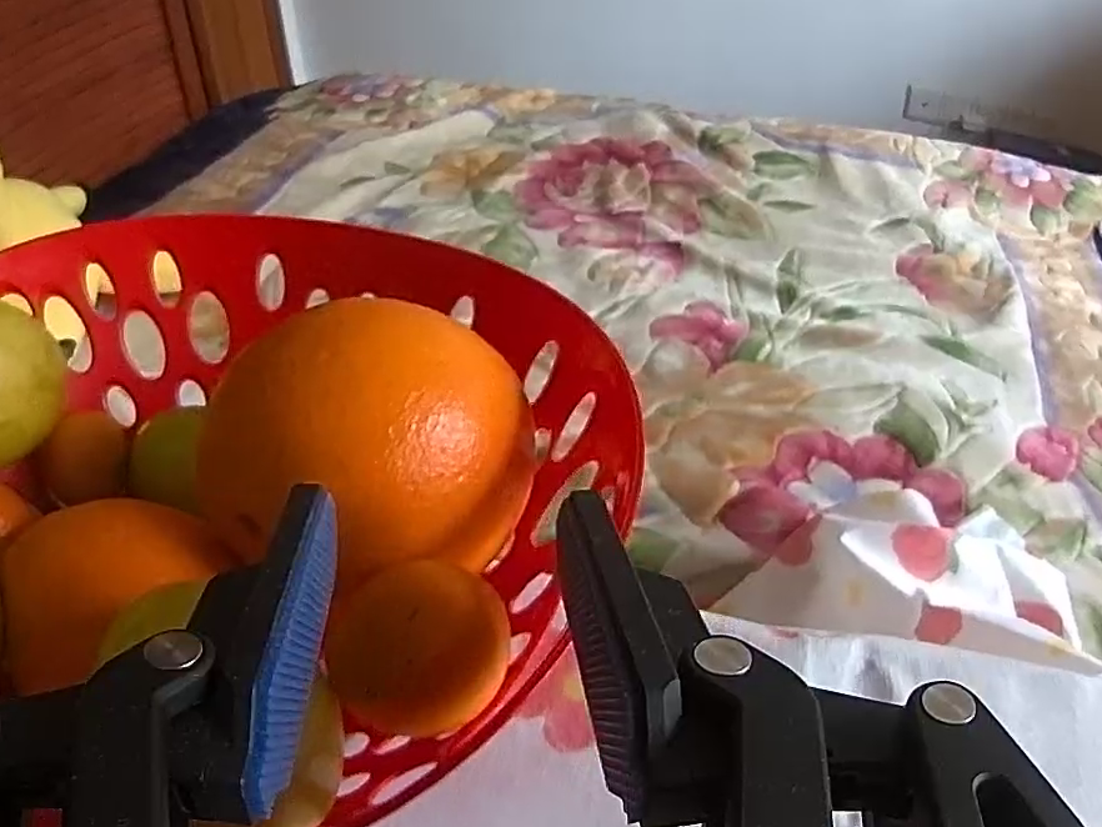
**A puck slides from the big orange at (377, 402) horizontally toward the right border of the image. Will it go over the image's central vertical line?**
yes

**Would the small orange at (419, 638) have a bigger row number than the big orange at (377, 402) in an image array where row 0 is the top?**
yes

